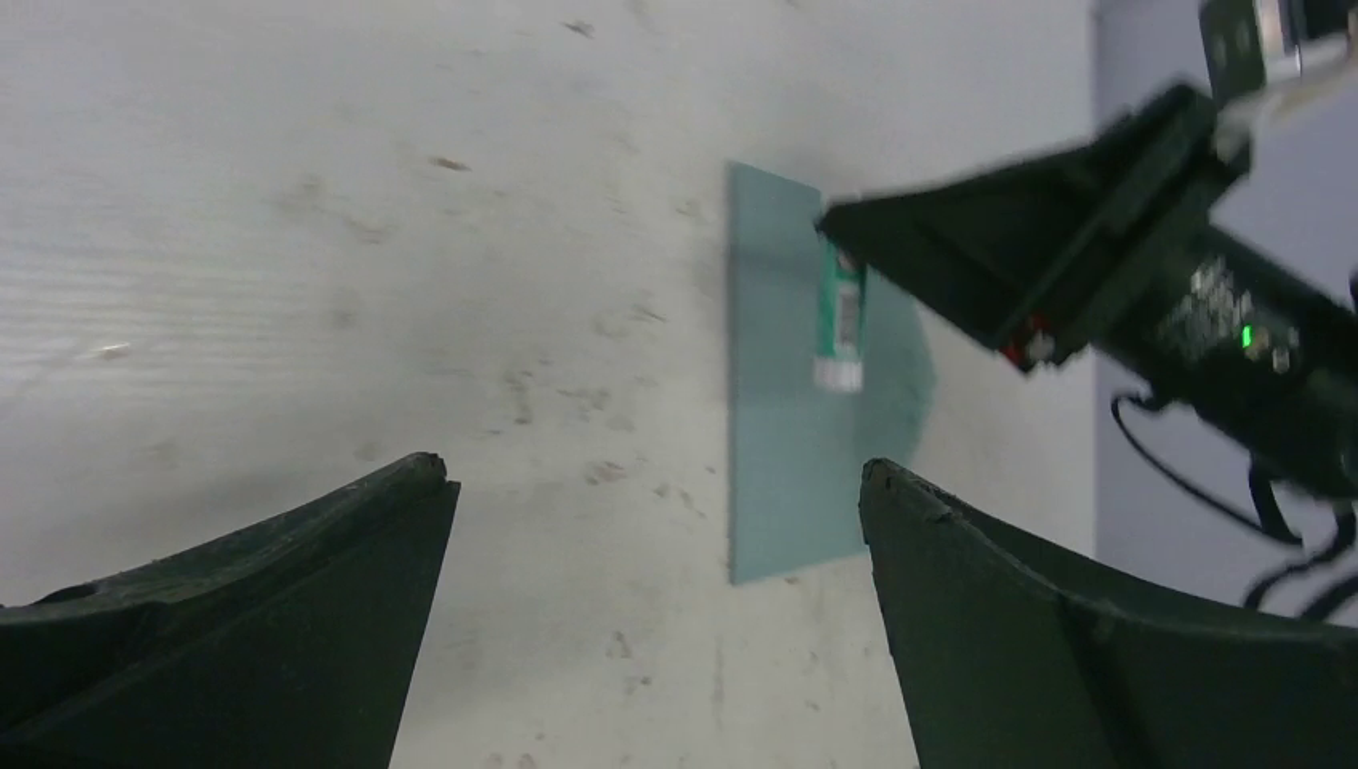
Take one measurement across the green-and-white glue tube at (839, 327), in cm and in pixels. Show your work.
Real span: about 5.5 cm
Opposite edges: (837, 391), (842, 255)
Span in the image = sqrt((842 - 837)^2 + (391 - 255)^2) = 136 px
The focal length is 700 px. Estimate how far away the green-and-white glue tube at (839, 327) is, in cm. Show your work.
Distance = focal length * real span / span in the image = 700 * 5.5 / 136 = 28.3 cm
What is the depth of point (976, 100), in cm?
55.9
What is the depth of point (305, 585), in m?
0.092
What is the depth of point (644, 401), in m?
0.325
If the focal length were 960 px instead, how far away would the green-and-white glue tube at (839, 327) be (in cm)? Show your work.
Distance = focal length * real span / span in the image = 960 * 5.5 / 136 = 38.8 cm
